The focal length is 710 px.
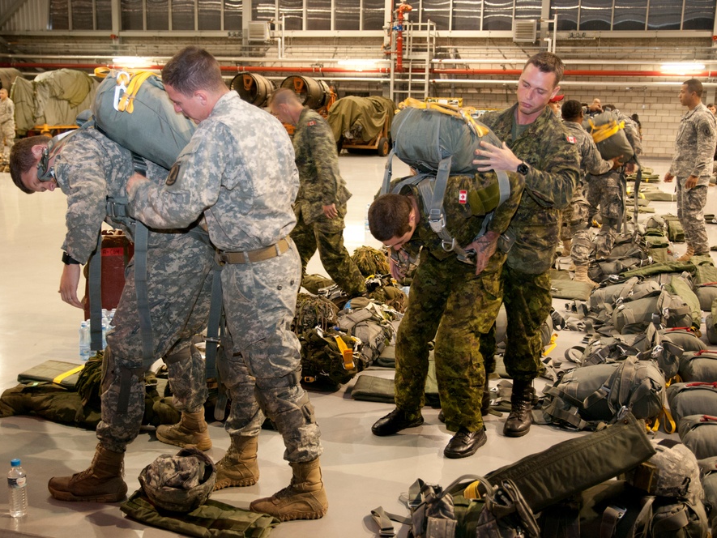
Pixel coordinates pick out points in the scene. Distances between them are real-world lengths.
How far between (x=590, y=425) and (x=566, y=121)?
3859 millimetres

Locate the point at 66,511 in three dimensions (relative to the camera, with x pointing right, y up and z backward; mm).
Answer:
(-1336, -1112, -3278)

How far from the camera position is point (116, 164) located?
3.29 meters

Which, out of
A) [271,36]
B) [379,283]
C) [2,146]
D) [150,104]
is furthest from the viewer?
[271,36]

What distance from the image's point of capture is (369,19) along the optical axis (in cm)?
2368

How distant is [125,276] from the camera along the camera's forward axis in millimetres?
3305

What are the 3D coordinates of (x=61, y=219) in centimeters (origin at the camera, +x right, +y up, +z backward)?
(-448, 74, -1078)

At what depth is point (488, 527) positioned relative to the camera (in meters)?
2.53

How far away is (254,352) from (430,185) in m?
1.19

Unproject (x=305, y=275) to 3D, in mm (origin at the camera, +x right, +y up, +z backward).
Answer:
(-522, -68, -7053)

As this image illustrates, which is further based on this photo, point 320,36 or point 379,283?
point 320,36

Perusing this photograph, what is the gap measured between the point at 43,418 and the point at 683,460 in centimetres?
351

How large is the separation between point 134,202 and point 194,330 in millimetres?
868

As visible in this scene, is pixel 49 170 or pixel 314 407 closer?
pixel 49 170

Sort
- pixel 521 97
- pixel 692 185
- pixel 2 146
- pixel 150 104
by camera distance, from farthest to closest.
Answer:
pixel 2 146 > pixel 692 185 > pixel 521 97 > pixel 150 104

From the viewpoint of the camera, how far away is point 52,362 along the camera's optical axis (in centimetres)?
496

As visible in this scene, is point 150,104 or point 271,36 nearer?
point 150,104

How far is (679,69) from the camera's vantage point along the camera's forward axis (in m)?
21.1

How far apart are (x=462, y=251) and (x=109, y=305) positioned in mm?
2210

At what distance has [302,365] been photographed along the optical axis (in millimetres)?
4820

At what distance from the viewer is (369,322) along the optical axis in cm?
551

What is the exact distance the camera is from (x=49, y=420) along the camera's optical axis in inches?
168

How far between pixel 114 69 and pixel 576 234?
5773 mm
